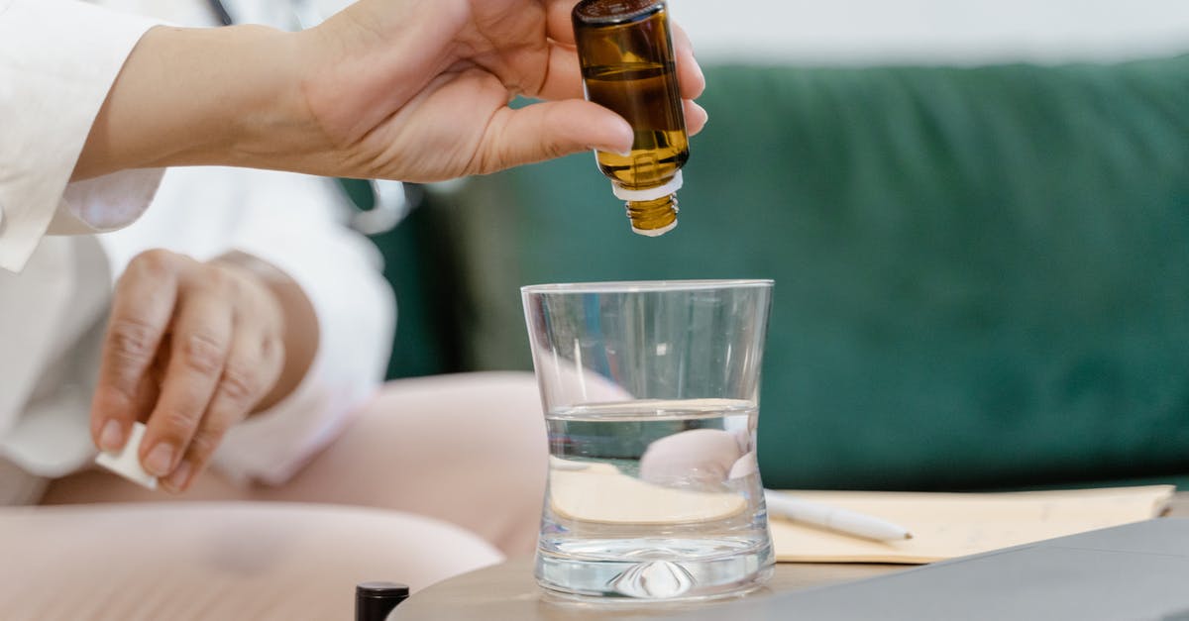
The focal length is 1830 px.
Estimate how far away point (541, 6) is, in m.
0.684
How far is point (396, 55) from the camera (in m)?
0.617
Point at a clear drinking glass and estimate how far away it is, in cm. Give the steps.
Position in the image: (652, 438)
Edges: (644, 283), (656, 597)
Size in the image = sqrt((656 - 644)^2 + (597 - 283)^2) = 314 px
True size: about 9.6 cm
Distance from the camera = focal length * true size / size in the image = 1830 * 9.6 / 314 = 55.9 cm
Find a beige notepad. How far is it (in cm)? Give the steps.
Position in the image: (962, 521)
Edges: (773, 539), (1165, 503)
Size in the image = sqrt((1165 - 773)^2 + (539 - 503)^2) = 394 px
True size: about 14.6 cm
Distance from the camera = focal length * true size / size in the image = 1830 * 14.6 / 394 = 67.8 cm
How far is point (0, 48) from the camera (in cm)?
62.9
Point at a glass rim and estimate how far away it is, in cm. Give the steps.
Position in the image: (647, 285)
Edges: (521, 290), (773, 283)
Size in the image = sqrt((773 - 521)^2 + (290 - 283)^2) = 252 px
True size: about 7.6 cm
Distance from the camera = focal length * true size / size in the image = 1830 * 7.6 / 252 = 55.2 cm
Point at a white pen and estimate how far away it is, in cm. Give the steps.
Position in the image: (833, 518)
Edges: (765, 498), (911, 538)
Size in the image = sqrt((911 - 765)^2 + (538 - 498)^2) = 151 px
True size: about 5.5 cm
Distance from the camera = focal length * true size / size in the image = 1830 * 5.5 / 151 = 66.7 cm
